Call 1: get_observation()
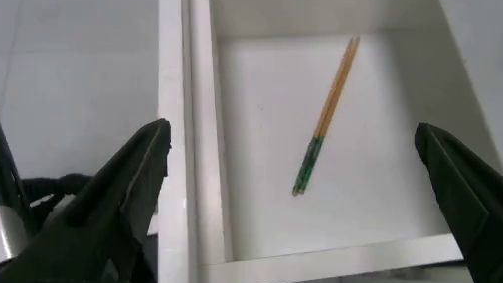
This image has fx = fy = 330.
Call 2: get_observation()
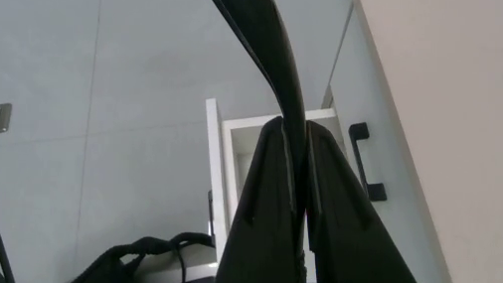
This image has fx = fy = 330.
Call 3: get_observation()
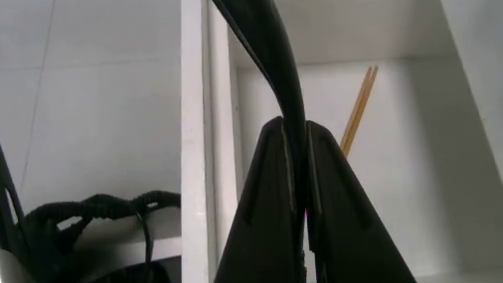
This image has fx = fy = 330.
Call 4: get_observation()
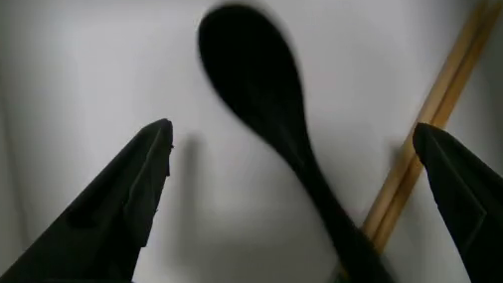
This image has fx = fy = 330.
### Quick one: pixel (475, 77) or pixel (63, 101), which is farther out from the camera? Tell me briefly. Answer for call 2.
Pixel (63, 101), by depth.

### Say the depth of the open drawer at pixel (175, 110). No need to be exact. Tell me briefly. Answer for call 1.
224 mm.

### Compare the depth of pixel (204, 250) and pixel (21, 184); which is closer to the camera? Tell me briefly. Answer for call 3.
The closer one is pixel (204, 250).

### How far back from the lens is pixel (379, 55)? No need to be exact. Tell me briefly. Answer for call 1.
About 432 mm.

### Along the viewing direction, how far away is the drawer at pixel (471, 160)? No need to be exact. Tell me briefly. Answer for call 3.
About 392 mm.

